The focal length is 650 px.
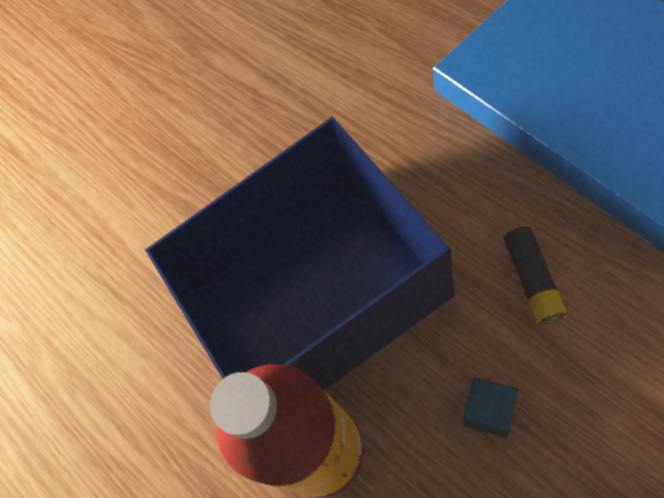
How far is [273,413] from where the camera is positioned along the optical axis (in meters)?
0.314

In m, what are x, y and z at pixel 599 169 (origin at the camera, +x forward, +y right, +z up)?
(0.483, 0.192, 0.057)

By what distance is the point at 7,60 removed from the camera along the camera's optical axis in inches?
27.78

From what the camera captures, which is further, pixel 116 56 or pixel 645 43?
pixel 116 56

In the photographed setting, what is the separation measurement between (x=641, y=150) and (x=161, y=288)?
38.7 cm

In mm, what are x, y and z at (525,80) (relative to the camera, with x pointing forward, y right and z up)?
(525, 151, 131)

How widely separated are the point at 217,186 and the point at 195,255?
0.101 m

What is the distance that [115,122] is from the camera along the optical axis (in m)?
0.637

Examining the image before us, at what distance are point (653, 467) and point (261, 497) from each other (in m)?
0.263

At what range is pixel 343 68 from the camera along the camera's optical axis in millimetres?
606

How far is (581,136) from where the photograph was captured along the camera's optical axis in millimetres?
496

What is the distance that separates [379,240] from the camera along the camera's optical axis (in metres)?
0.525

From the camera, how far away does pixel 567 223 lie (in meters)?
0.504

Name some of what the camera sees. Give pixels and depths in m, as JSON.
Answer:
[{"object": "bin", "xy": [305, 263], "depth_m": 0.530}, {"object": "bottle", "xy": [286, 432], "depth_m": 0.329}, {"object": "battery", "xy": [535, 275], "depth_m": 0.470}, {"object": "block", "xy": [490, 408], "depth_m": 0.431}]

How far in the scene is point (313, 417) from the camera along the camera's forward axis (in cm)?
34.4

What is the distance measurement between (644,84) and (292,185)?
0.893ft
